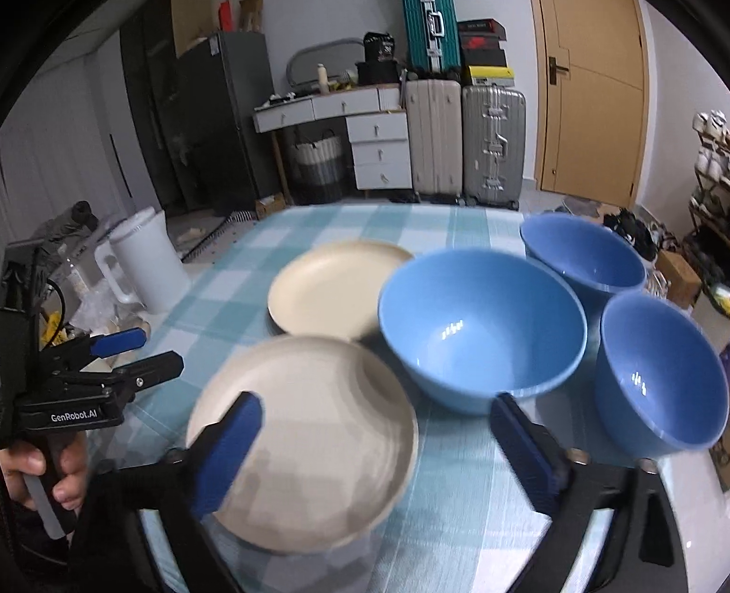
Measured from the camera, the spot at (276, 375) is 300 millimetres away.
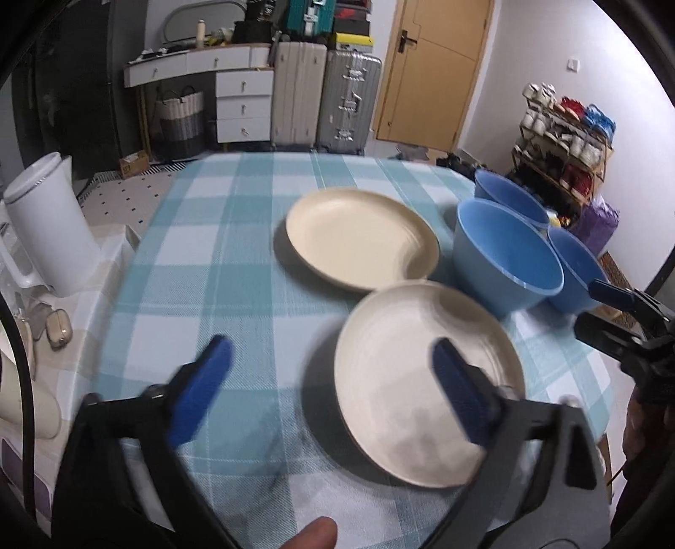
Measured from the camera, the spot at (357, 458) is 171 millimetres away.
